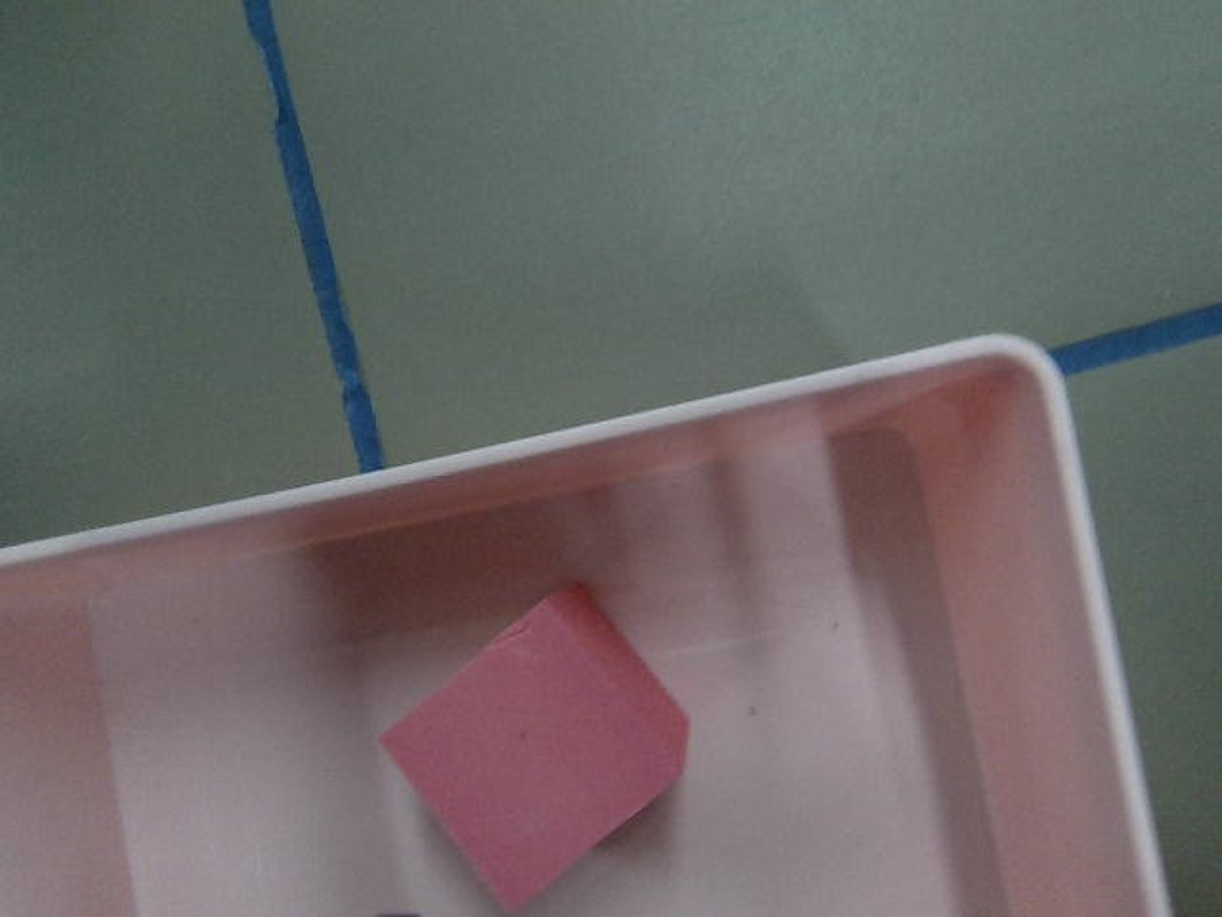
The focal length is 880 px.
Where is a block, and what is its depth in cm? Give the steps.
Pixel: (554, 736)
Edges: (442, 824), (644, 663)
Apparent size = √((644 − 442)² + (824 − 663)²) = 258 px
Physical size ≈ 7.9 cm
Distance = focal length × physical size ÷ apparent size = 880 × 7.9 ÷ 258 = 26.9 cm
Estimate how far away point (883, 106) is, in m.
0.31
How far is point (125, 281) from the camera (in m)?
0.34
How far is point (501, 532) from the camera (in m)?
0.31
